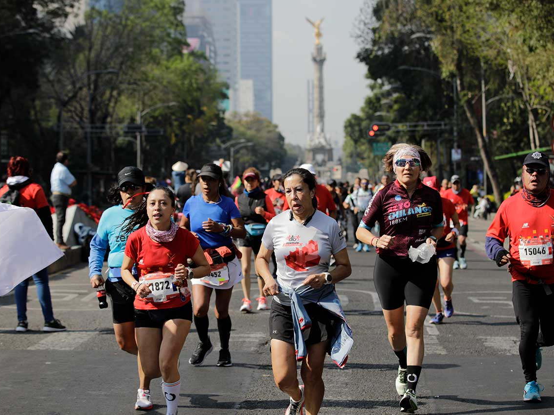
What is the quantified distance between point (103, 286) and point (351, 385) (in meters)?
2.05

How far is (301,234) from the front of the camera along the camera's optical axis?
216 inches

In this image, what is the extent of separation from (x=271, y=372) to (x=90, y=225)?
13.3 meters

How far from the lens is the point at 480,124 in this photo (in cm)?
6191

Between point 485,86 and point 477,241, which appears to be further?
point 485,86

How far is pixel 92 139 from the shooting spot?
2391 inches

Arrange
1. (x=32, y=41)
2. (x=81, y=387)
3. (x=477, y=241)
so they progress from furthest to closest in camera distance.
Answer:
(x=32, y=41) > (x=477, y=241) > (x=81, y=387)

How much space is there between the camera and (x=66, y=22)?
154ft

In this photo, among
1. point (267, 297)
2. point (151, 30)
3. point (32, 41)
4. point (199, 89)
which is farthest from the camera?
point (199, 89)

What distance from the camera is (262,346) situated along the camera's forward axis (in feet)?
28.8

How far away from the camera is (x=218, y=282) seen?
25.1ft

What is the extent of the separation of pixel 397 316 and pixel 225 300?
195 cm

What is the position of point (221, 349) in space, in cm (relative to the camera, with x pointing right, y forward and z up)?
(-48, 787, -122)

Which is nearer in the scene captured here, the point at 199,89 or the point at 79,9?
the point at 79,9

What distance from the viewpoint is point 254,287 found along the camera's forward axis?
14271mm

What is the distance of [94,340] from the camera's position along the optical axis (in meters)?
9.16

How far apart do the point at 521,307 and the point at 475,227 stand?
90.6 feet

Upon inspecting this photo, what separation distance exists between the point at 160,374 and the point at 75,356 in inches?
98.6

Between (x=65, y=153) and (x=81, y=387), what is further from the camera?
(x=65, y=153)

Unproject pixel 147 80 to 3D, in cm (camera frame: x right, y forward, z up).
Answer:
(-812, 5760, 795)

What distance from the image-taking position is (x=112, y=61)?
51966 millimetres

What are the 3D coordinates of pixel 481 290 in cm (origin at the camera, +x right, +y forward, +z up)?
(306, 1376, -124)

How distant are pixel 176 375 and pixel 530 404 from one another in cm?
250
